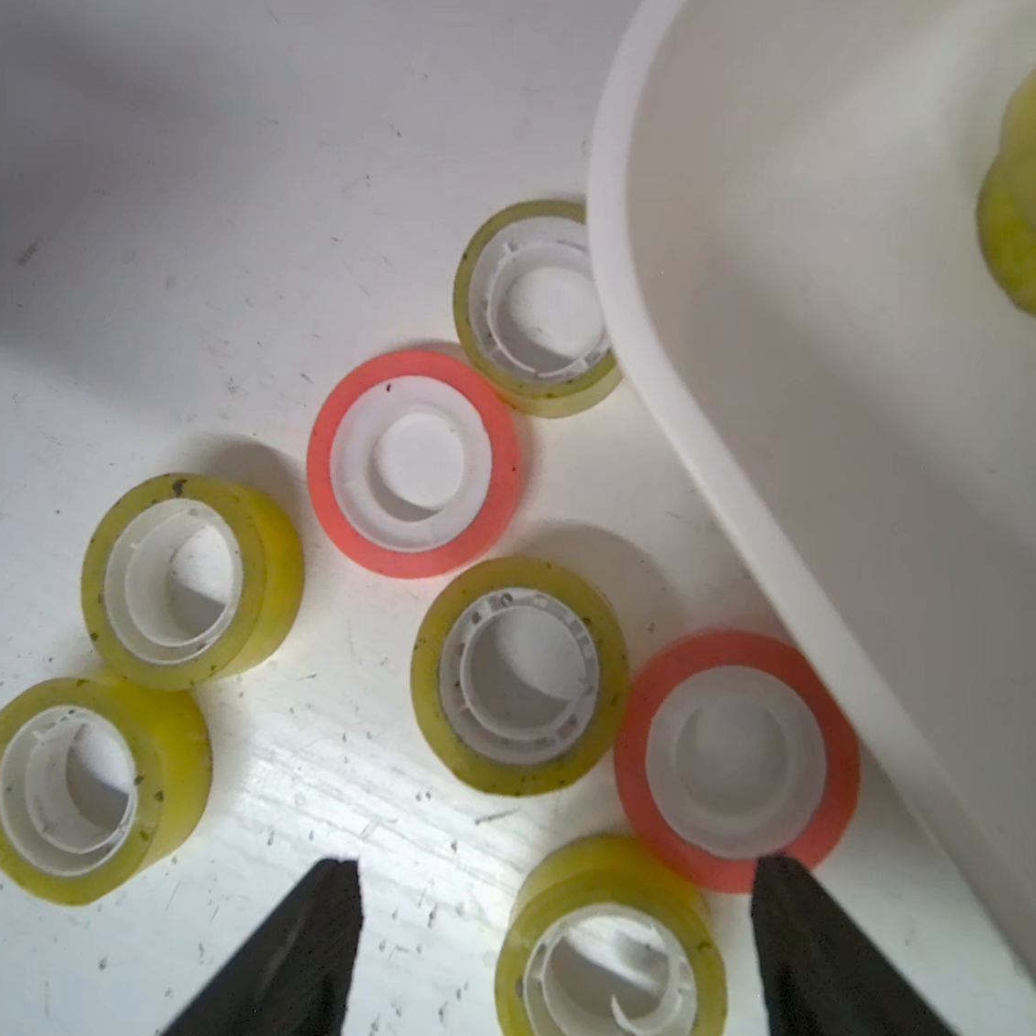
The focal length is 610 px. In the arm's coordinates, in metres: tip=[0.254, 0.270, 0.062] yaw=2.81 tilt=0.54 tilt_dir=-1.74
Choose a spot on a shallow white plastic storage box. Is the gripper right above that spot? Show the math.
Shallow white plastic storage box: at (676, 396)
Spot straight below the gripper: (570, 802)
Offset right in the picture ≈ 0.018 m
Offset up in the picture ≈ 0.068 m
Picture right, in the arm's axes = (cos(yaw), sin(yaw)) = (cos(2.81), sin(2.81)) = (-0.946, 0.326)
Picture up, in the arm's axes = (-sin(yaw), cos(yaw)) = (-0.326, -0.946)
Move = offset right · picture right + offset up · picture up = 0.018 · (-0.946, 0.326) + 0.068 · (-0.326, -0.946) = (-0.039, -0.058) m
New position = tip + move = (0.254, 0.270) + (-0.039, -0.058) = (0.215, 0.212) m
Length of the move = √((-0.039)² + (-0.058)²) = 0.070 m
Lined up (within 0.02 m)? 0.070 ≥ 0.02, so no
